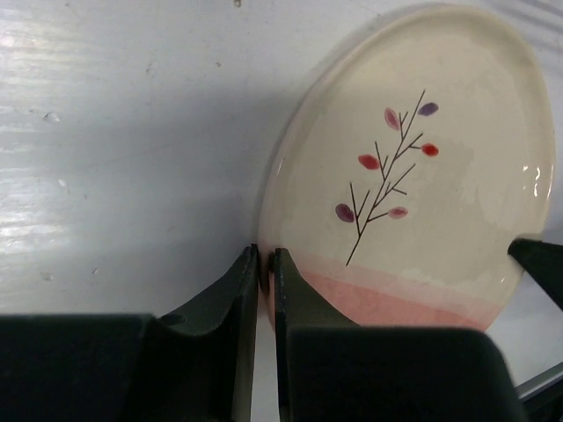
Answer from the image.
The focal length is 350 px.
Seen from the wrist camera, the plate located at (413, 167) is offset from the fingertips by 7.5 centimetres right.
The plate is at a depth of 17.9 centimetres.
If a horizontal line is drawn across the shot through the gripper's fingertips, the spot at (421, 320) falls below it.
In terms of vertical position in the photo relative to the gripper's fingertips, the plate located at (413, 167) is further up.
